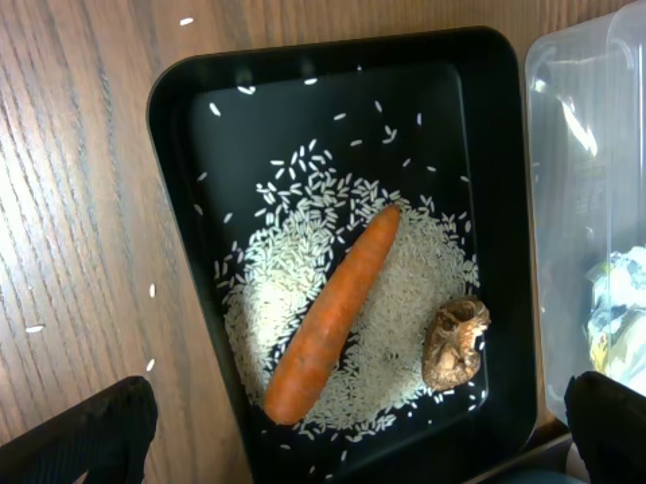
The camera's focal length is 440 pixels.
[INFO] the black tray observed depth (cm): 25.8
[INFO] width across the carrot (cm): 2.3
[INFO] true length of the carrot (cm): 13.2
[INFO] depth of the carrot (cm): 23.4
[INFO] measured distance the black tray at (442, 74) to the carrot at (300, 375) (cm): 19.0
